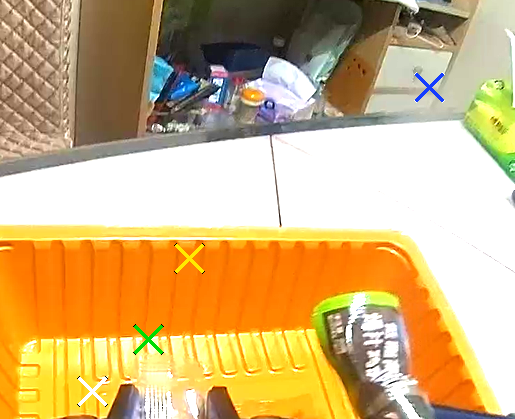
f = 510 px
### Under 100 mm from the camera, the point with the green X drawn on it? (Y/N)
N

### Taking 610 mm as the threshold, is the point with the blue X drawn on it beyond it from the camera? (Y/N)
Y

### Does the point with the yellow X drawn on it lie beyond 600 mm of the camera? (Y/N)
N

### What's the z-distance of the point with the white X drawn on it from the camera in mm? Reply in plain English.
Along the camera's viewing axis, the point with the white X drawn on it is 258 mm out.

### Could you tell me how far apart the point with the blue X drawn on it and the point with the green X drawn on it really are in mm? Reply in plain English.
The actual distance between the point with the blue X drawn on it and the point with the green X drawn on it is close to 1261 mm.

